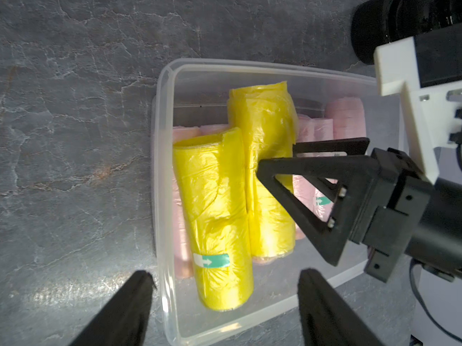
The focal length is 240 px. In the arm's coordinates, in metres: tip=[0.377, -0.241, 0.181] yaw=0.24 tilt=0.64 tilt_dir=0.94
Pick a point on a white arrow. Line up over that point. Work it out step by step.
White arrow: at (209, 262)
Where the gripper would land: (139, 191)
Gap right in the image ~ 0.032 m
Gap up in the image ~ -0.036 m
Image right, in the arm's axes = (cos(yaw), sin(yaw)) = (cos(0.24), sin(0.24)) = (0.971, 0.238)
Image up, in the arm's axes = (-sin(yaw), cos(yaw)) = (-0.238, 0.971)
Move = gap right * image right + gap up * image up = 0.032 * (0.971, 0.238) + (-0.036) * (-0.238, 0.971) = (0.040, -0.027) m
Target = tip + move = (0.377, -0.241) + (0.040, -0.027) = (0.417, -0.268) m
Length of the move = sqrt(0.040**2 + (-0.027)**2) = 0.048 m
Already lined up (within 0.02 m)? 0.048 >= 0.02, so no
